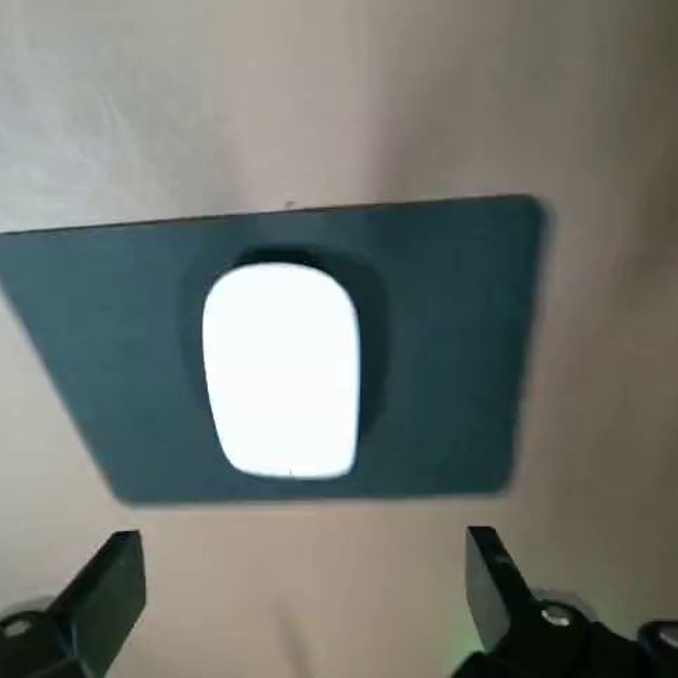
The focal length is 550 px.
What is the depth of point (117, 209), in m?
0.18
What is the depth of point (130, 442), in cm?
25.4
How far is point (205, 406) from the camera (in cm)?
23.8
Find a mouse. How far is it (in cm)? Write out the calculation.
Position in the image: (278, 321)
Edges: (205, 371), (359, 371)
Span in pixels = 359 − 205 = 154 px
True span ≈ 5.7 cm
Distance from the camera = focal length × true span / span in pixels = 550 × 5.7 / 154 = 20.4 cm
